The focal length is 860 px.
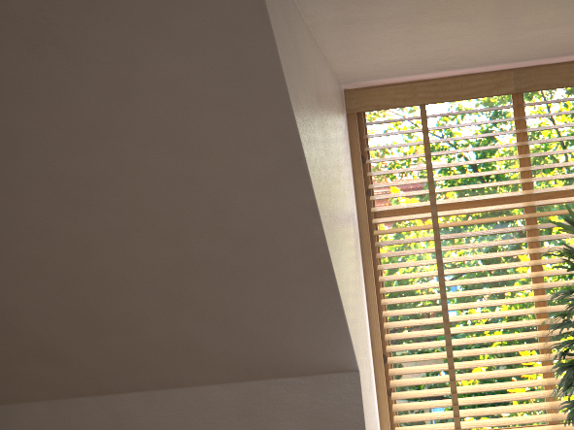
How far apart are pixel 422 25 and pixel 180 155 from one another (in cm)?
98

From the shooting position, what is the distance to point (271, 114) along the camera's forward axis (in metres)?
2.14

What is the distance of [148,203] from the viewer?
239cm

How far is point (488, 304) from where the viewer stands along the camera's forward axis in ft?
11.4

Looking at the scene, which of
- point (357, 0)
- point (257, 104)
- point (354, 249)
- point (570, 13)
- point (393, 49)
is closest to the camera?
point (257, 104)

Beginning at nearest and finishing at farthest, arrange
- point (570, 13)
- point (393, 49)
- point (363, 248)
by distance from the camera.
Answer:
point (570, 13), point (393, 49), point (363, 248)

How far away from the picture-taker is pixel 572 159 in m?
3.55

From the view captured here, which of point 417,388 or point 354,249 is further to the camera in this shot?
point 417,388

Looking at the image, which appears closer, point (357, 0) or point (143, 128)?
point (143, 128)

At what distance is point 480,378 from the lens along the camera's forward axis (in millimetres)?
3453

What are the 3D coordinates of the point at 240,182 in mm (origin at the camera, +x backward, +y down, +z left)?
(-2319, -85, 123)

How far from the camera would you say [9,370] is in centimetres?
304

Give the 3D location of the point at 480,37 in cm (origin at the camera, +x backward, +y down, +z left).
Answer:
(-296, -62, -67)

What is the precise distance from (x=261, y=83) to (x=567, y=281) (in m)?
1.93

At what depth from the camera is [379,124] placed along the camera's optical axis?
12.1ft

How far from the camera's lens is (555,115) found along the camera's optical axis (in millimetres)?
3447

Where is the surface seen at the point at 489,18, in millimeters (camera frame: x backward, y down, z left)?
(-2735, -629, -651)

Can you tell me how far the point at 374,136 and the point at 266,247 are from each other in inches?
47.8

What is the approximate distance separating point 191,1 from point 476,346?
221 cm

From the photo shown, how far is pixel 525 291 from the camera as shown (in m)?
3.56

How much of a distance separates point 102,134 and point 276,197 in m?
0.48

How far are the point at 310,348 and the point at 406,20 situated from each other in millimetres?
1121

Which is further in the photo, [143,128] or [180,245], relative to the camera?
[180,245]
